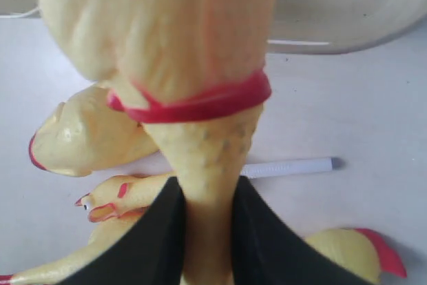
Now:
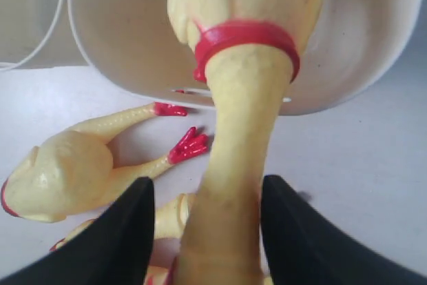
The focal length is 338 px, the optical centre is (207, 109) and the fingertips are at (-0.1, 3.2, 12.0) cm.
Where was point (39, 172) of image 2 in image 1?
[64, 126]
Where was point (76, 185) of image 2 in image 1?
[100, 141]
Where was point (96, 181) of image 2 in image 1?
[120, 138]
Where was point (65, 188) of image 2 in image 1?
[89, 143]
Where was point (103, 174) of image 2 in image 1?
[127, 132]
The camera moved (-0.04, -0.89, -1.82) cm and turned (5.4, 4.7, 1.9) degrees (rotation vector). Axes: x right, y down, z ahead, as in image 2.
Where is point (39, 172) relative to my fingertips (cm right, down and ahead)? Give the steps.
In image 1: (64, 126)
Lens distortion: small
With the camera's turn undone = (64, 126) rotated by (-5.4, -4.7, -1.9) degrees = (30, 165)
Parallax in x = 30 - 39 = -9 px, too small to triangulate
Estimated depth ≈ 30.9 cm
Right of the camera ≈ -15.2 cm
Down from the camera ≈ 5.6 cm
Offset = (right, down, depth) - fingertips = (-15.2, 5.6, 30.9) - (-0.1, 3.2, 12.0) = (-15.1, 2.4, 18.9) cm
Between the fingers? no
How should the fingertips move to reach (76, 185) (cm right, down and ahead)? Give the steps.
In image 1: (100, 141)
Lens distortion: small
With the camera's turn undone = (100, 141) rotated by (-5.4, -4.7, -1.9) degrees = (69, 179)
Parallax in x = 69 - 76 = -7 px, too small to triangulate
Estimated depth ≈ 30.6 cm
Right of the camera ≈ -11.7 cm
Down from the camera ≈ 6.8 cm
Offset = (right, down, depth) - fingertips = (-11.7, 6.8, 30.6) - (-0.1, 3.2, 12.0) = (-11.6, 3.6, 18.6) cm
Between the fingers? no
